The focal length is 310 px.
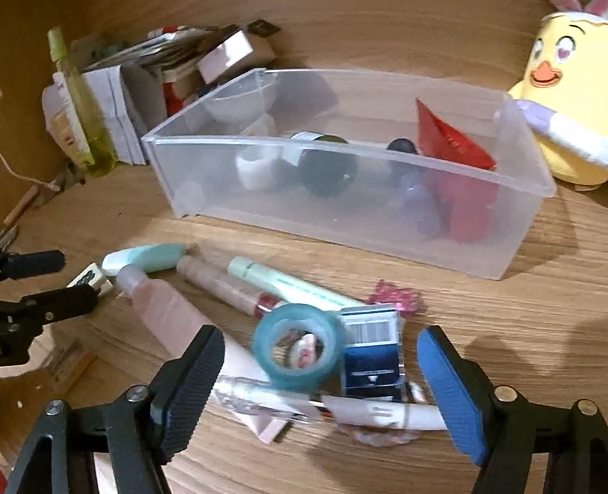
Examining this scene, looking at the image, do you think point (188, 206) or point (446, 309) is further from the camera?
point (188, 206)

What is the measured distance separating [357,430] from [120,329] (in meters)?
0.16

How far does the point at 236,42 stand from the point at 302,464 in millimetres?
381

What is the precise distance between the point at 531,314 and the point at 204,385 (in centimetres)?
17.5

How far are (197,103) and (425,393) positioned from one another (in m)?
0.26

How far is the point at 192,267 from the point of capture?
0.19 metres

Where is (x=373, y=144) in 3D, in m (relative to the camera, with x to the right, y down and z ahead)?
(0.069, -0.103, 0.296)

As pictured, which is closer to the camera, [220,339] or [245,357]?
[220,339]

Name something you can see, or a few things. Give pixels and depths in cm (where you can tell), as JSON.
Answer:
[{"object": "dark blue box", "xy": [371, 356], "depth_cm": 13.0}, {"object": "clear plastic bin", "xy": [517, 225]}, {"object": "pen", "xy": [375, 414], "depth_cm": 11.0}, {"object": "yellow chick plush", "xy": [587, 109]}, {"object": "blue tape roll", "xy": [297, 346], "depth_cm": 14.4}, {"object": "pale green tube", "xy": [295, 290], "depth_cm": 16.6}]

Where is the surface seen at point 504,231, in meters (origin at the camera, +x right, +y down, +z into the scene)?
(0.105, -0.008, 0.139)

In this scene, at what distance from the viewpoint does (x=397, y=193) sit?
15.2 centimetres

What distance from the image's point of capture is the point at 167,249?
0.676 ft

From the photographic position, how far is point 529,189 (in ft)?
0.37

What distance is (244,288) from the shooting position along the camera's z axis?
0.561ft

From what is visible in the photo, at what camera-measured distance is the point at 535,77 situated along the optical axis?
195mm

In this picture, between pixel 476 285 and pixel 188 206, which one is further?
pixel 188 206

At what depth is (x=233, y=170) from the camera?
0.19 metres

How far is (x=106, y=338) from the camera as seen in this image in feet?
0.56
